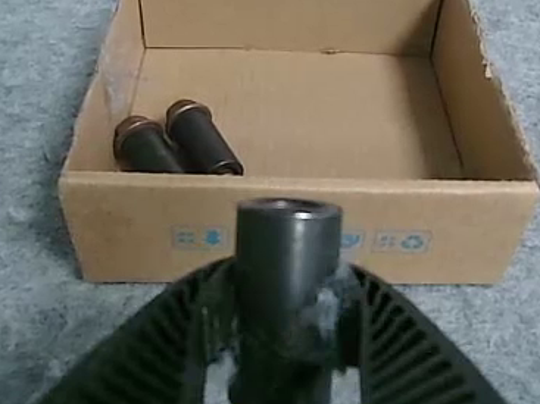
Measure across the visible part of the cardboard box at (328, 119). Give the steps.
True size ≈ 15.3 cm
Endpoints: (79, 117), (514, 121)
Size in the image = √((514 − 79)² + (121 − 117)²) = 435 px
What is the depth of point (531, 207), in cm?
21.5
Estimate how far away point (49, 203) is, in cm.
25.6
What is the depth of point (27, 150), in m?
0.276
